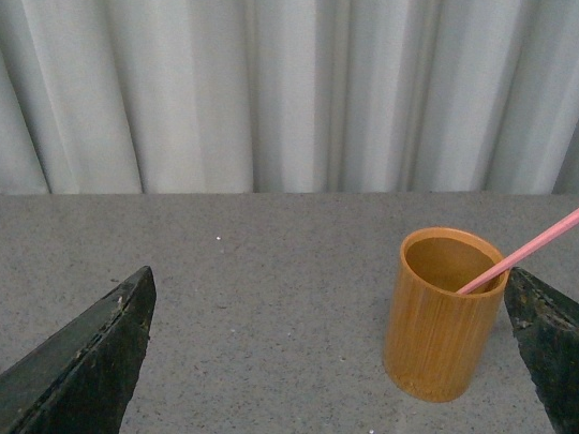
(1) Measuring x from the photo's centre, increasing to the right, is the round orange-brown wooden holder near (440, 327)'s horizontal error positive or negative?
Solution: Positive.
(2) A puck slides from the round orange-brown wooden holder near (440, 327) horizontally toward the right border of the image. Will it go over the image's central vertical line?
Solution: No.
